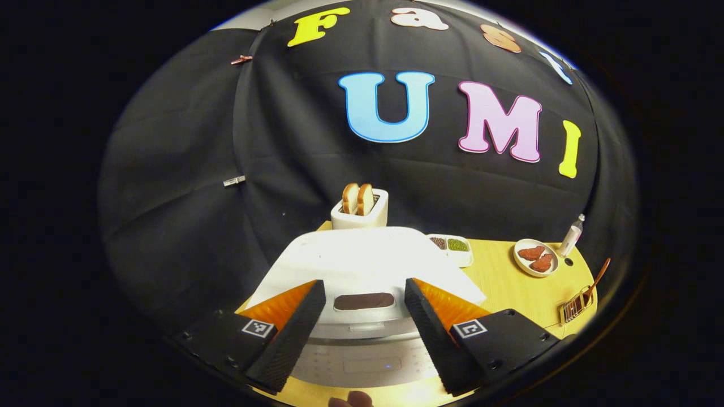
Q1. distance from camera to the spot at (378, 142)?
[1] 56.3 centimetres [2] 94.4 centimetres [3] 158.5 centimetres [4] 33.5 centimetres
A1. 1

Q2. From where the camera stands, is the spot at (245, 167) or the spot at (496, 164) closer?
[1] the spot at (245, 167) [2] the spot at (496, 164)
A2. 2

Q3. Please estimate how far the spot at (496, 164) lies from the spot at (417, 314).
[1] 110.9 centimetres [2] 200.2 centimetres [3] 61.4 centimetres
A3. 3

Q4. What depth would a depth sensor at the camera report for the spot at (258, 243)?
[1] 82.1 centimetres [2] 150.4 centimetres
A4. 1

